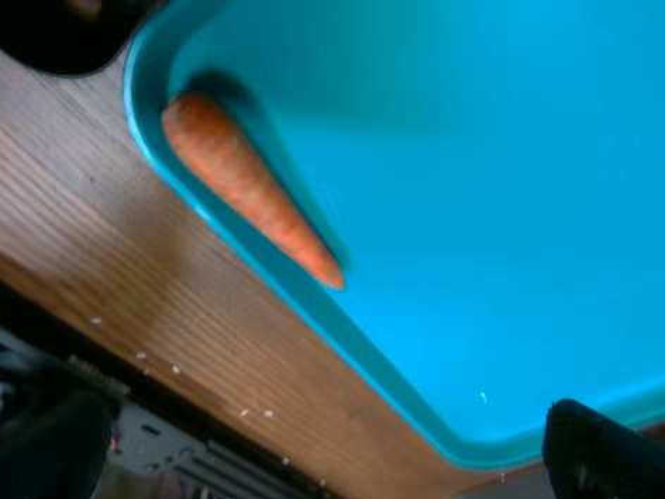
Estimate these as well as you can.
To grasp the carrot at pixel column 212, row 147, the jaws have to slide left.
The z-distance from the camera to the carrot at pixel column 212, row 147 is 187 millimeters.
